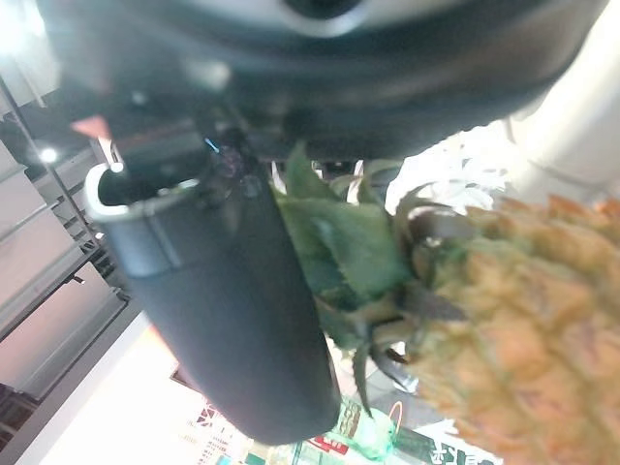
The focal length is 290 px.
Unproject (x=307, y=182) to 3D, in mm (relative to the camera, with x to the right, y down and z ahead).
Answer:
(1, -19, 94)

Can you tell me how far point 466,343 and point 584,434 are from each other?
42 millimetres

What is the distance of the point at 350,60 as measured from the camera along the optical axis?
0.060 metres

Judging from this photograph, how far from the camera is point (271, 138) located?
74 mm

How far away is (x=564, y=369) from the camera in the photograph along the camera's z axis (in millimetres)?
79

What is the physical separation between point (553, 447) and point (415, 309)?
0.059 metres

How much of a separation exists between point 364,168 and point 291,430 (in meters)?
0.089

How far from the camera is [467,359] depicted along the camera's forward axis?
0.287 feet

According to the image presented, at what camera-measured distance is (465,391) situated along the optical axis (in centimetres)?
9.1

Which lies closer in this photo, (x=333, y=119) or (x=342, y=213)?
(x=333, y=119)

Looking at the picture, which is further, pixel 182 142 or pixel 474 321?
pixel 474 321

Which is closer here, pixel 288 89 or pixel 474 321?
pixel 288 89

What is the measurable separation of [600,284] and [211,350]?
103 mm

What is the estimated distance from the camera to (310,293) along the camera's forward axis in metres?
0.081

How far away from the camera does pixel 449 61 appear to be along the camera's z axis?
0.064 metres

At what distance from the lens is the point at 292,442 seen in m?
0.094

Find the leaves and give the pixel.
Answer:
(349, 248)

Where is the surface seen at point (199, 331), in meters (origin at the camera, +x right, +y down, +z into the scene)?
(-0.024, 0.020, 0.065)
